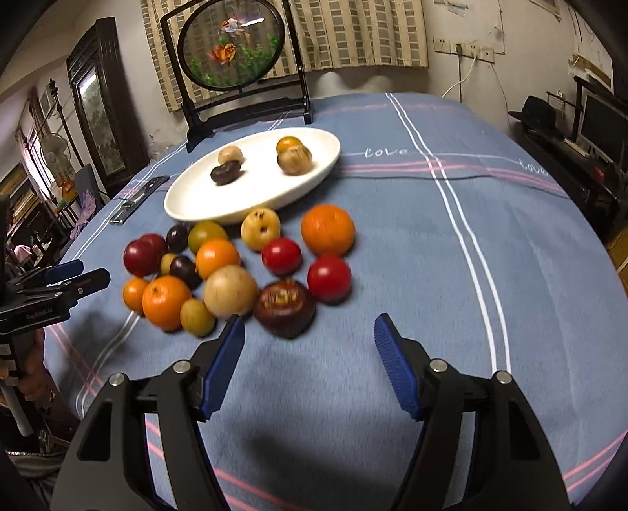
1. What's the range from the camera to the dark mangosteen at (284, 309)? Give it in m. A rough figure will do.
Roughly 0.15 meters.
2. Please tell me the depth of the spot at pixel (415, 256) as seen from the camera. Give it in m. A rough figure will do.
Roughly 0.18 meters.
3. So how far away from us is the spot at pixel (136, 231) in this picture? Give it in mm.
Roughly 314 millimeters.
